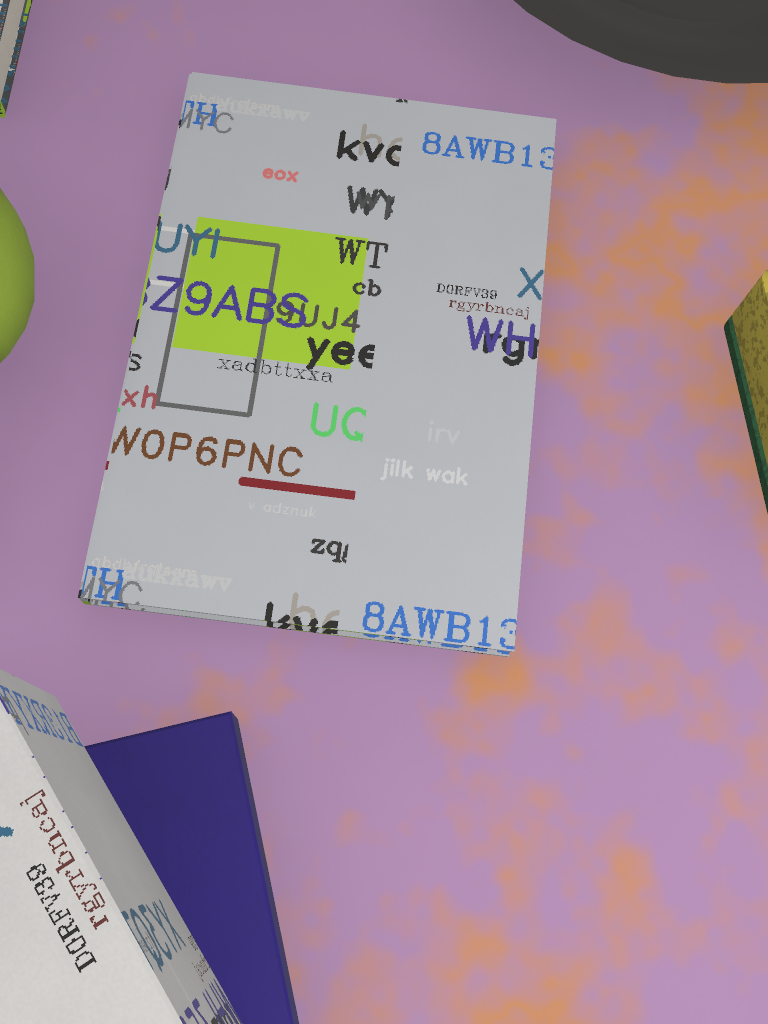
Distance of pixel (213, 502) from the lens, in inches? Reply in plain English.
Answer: 11in from the camera.
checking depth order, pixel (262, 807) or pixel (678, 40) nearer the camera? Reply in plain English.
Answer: Pixel (262, 807) is closest.
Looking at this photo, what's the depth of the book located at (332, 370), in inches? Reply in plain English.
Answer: About 12in.
